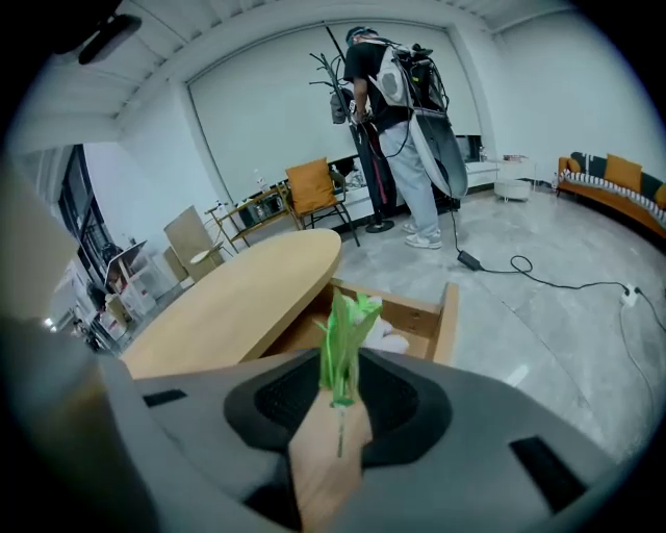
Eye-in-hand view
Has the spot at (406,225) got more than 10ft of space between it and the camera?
No.
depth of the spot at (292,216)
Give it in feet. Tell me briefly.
Looks like 4.1ft.
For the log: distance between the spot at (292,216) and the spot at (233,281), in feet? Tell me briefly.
Approximately 3.5ft.
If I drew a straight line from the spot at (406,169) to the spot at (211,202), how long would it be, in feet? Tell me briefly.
roughly 6.0ft
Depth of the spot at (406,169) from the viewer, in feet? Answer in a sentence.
That's 2.4ft.
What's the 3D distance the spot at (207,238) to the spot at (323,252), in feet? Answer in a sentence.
They're about 6.3ft apart.
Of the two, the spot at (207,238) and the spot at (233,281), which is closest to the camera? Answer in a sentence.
The spot at (233,281) sits closer.
